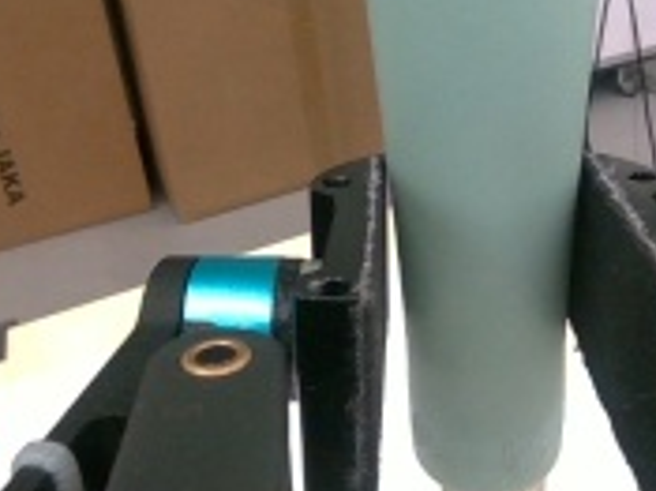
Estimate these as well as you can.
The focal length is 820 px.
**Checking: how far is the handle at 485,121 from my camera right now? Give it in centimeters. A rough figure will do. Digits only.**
8

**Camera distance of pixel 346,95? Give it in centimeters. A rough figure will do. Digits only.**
207

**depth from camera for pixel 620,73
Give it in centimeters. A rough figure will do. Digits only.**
249

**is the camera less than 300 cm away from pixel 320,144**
Yep

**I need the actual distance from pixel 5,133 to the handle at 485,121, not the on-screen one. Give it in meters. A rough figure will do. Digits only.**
1.96

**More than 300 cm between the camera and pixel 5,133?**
Nope

